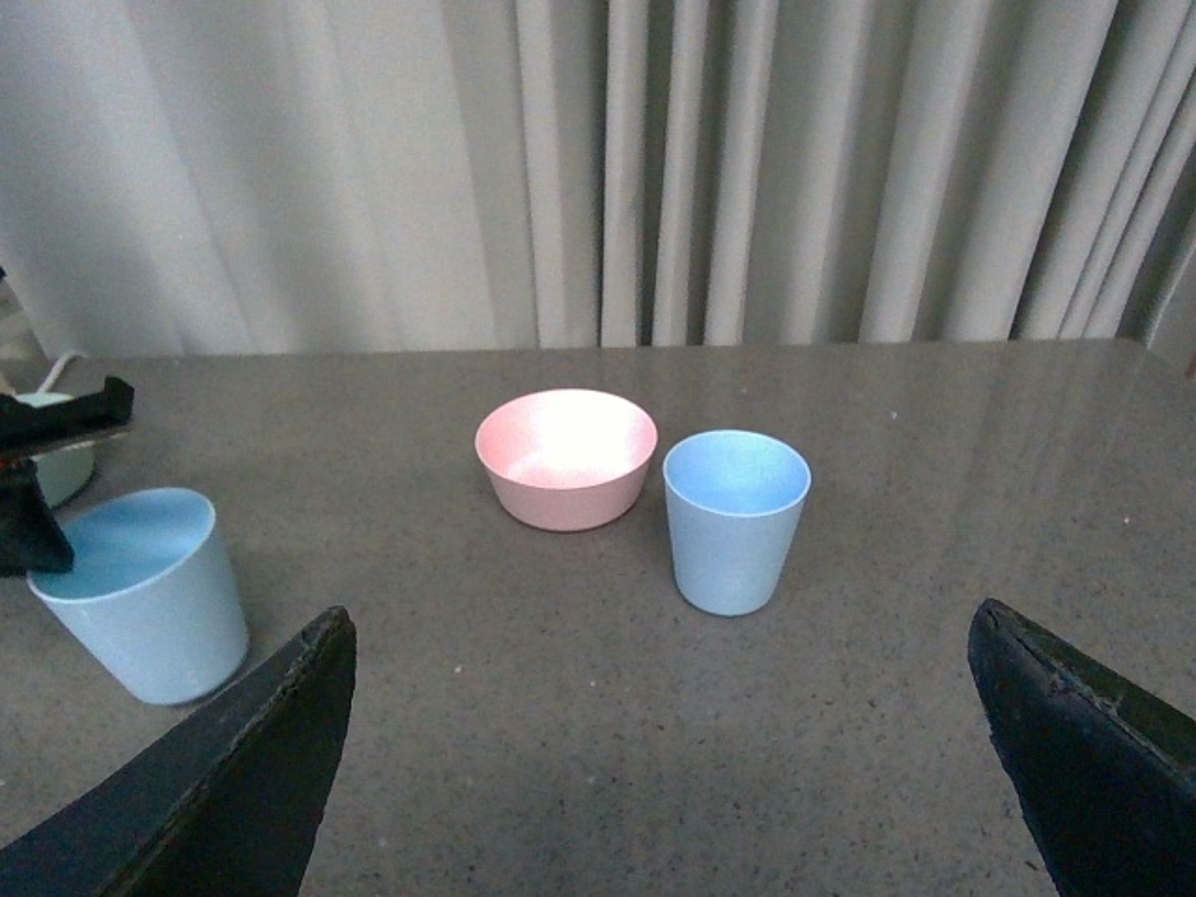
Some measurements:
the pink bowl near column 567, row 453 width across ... 11 centimeters
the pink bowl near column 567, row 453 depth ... 55 centimeters
